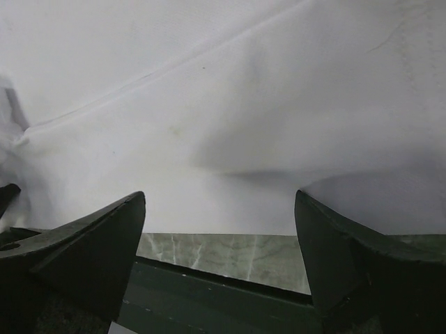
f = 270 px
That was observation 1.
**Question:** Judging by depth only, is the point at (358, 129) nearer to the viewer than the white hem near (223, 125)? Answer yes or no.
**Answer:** Yes.

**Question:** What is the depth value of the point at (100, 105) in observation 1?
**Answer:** 8.2 inches.

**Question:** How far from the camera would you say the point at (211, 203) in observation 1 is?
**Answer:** 7.4 inches.

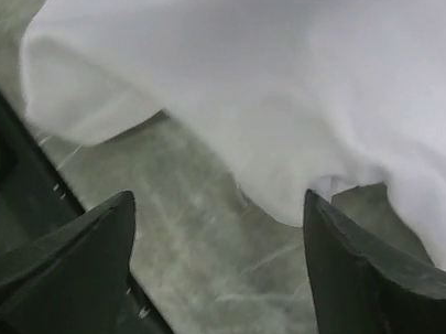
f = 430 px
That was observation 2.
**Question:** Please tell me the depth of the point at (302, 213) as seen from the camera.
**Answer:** 6.2 inches.

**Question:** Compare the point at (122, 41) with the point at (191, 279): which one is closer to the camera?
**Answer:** The point at (122, 41).

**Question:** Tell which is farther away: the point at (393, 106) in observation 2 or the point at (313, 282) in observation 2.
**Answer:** The point at (393, 106) in observation 2.

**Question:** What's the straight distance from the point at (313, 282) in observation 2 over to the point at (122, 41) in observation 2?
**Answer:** 4.2 inches.

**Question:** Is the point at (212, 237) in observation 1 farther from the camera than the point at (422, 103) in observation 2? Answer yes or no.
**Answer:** Yes.

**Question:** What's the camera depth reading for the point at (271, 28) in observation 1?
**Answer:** 4.9 inches.

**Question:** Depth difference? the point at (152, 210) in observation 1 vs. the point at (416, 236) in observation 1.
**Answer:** 3.9 inches.

